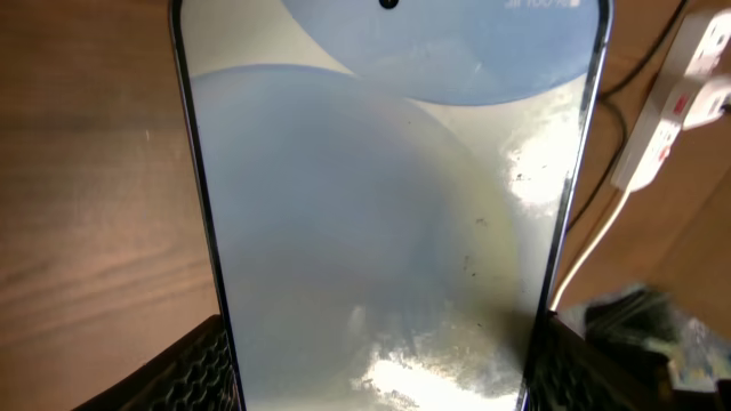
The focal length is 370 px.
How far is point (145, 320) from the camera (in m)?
0.274
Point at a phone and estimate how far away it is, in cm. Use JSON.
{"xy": [386, 113], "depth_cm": 7.1}
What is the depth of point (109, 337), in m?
0.268
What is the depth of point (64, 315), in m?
0.243
